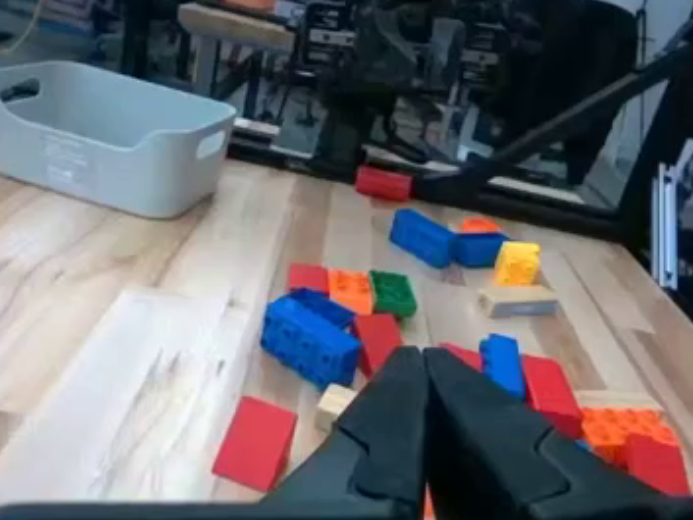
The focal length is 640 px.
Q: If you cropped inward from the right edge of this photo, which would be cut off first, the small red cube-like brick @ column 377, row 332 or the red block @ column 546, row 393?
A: the red block
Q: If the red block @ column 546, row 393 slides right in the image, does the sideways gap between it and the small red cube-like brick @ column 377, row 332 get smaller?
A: no
